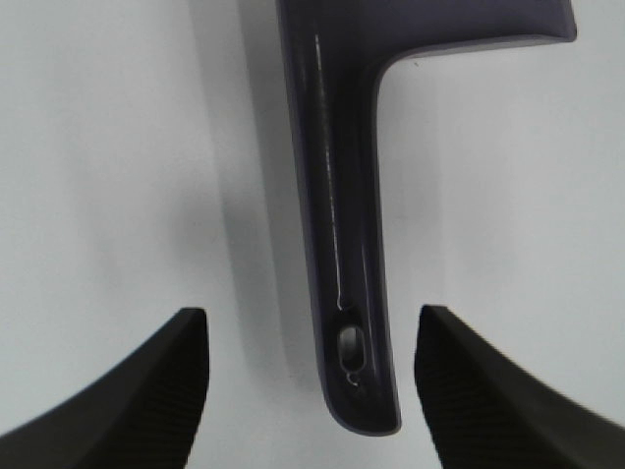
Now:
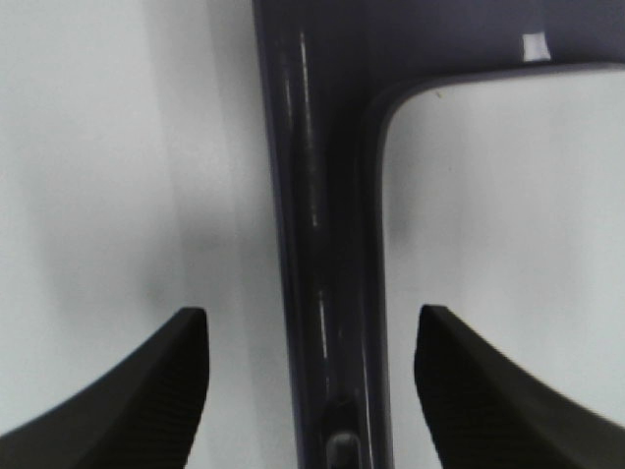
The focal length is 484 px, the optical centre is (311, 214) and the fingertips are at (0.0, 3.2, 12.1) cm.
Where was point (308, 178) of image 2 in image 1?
[321, 133]
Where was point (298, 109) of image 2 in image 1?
[311, 75]
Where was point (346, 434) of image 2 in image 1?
[352, 328]
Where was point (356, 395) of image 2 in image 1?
[360, 303]
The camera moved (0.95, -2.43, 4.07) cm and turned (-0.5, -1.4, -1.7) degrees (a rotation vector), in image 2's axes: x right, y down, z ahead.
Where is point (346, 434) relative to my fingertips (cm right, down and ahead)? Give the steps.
In image 1: (352, 328)
Lens distortion: small
Without the rotation = (352, 328) rotated by (0.5, 1.4, 1.7) degrees = (360, 325)
Disparity in y = 325 - 434 = -109 px
Pixels from centre = 325 - 214 = 111 px
Depth = (focal length × move down - pixels from centre × move ahead) / disparity = (484 × (-2.43) - 111 × 4.07) / (-109) = (-1176.12 - 451.77) / (-109) = -1627.89 / (-109) = 14.9 cm
Right of the camera = (x - centre x) × depth / focal length = (346 - 311) × 14.9 / 484 = 1.1 cm
Down from the camera = (y - centre y) × depth / focal length = (434 - 214) × 14.9 / 484 = 6.8 cm
From the fingertips = (right, down, depth) - fingertips = (1.1, 6.8, 14.9) - (0.0, 3.2, 12.1) = (1.1, 3.6, 2.8) cm
Between the fingers? no
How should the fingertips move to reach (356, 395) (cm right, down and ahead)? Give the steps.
In image 1: (360, 303)
Lens distortion: small
Without the rotation = (360, 303) rotated by (0.5, 1.4, 1.7) degrees = (369, 300)
Disparity in y = 300 - 395 = -95 px
Pixels from centre = 300 - 214 = 86 px
Depth = (focal length × move down - pixels from centre × move ahead) / disparity = (484 × (-2.43) - 86 × 4.07) / (-95) = (-1176.12 - 350.02) / (-95) = -1526.14 / (-95) = 16.1 cm
Right of the camera = (x - centre x) × depth / focal length = (356 - 311) × 16.1 / 484 = 1.5 cm
Down from the camera = (y - centre y) × depth / focal length = (395 - 214) × 16.1 / 484 = 6.0 cm
From the fingertips = (right, down, depth) - fingertips = (1.5, 6.0, 16.1) - (0.0, 3.2, 12.1) = (1.5, 2.8, 4.0) cm
Between the fingers? no
